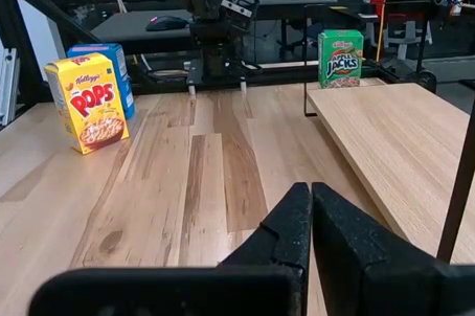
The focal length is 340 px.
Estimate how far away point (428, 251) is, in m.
0.244
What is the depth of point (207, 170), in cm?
44.0
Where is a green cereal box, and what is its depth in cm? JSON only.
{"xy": [340, 42], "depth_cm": 61.1}
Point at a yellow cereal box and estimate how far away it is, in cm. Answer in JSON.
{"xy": [82, 77], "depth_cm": 45.0}
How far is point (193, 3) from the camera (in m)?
0.500
